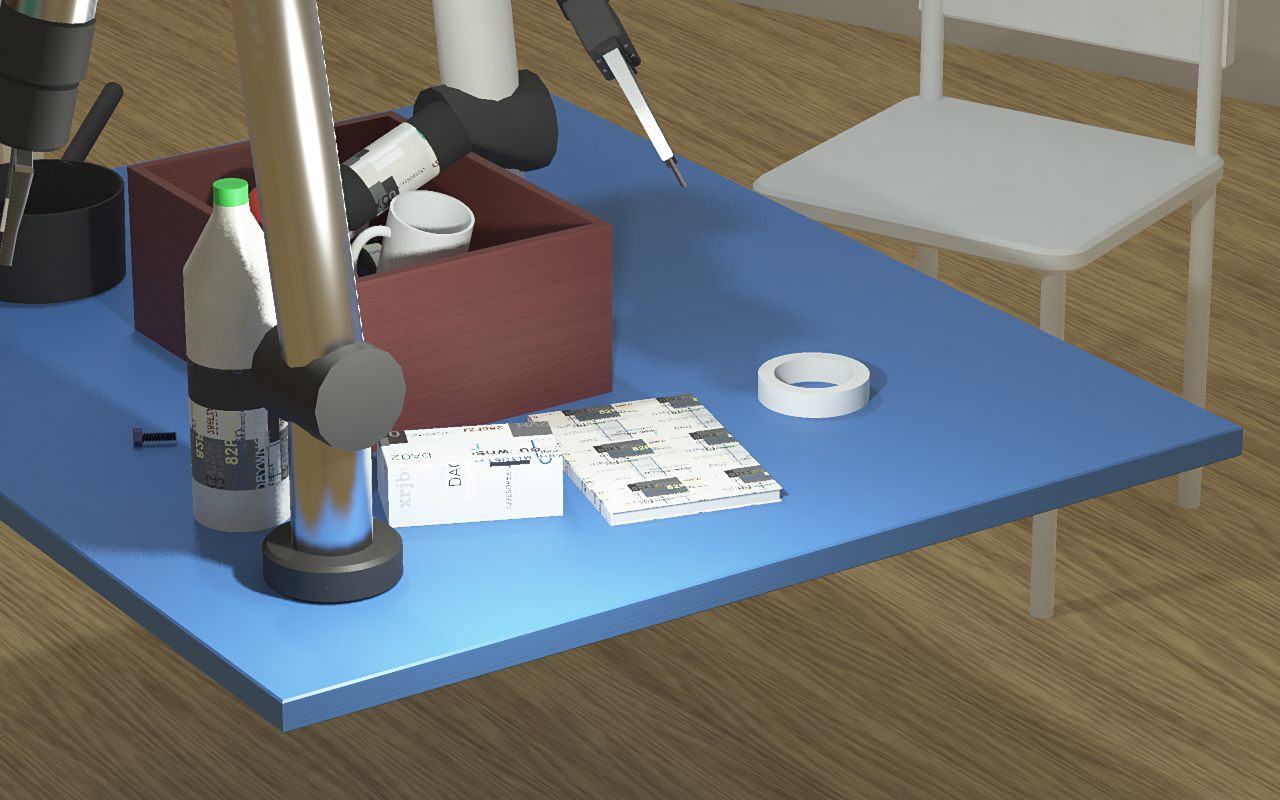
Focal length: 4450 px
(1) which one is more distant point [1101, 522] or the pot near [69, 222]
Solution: Point [1101, 522]
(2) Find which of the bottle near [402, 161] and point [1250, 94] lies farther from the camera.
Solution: Point [1250, 94]
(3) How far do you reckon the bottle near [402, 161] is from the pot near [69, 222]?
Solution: 0.40m
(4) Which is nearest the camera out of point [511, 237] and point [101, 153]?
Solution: Point [511, 237]
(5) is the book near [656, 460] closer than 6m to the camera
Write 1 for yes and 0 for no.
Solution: 1
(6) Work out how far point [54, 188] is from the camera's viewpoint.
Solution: 4.58m
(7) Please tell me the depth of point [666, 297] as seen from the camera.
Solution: 4.47m
